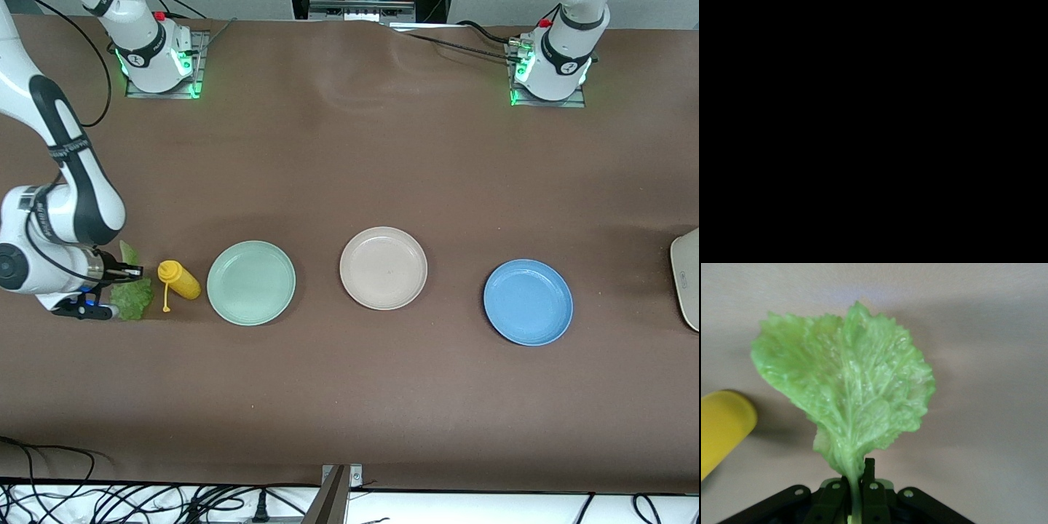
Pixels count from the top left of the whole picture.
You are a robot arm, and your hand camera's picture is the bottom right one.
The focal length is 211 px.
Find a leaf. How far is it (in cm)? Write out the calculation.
Position in the image: (847, 388)
Edge pixels: (805, 412), (910, 336)
Size in pixels = √((910 − 805)² + (412 − 336)²) = 130 px
Real size ≈ 8.1 cm
Distance = focal length × real size ÷ size in pixels = 211 × 8.1 ÷ 130 = 13.1 cm
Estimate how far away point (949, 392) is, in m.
0.178
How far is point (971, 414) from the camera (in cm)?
18.6
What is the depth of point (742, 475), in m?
0.225
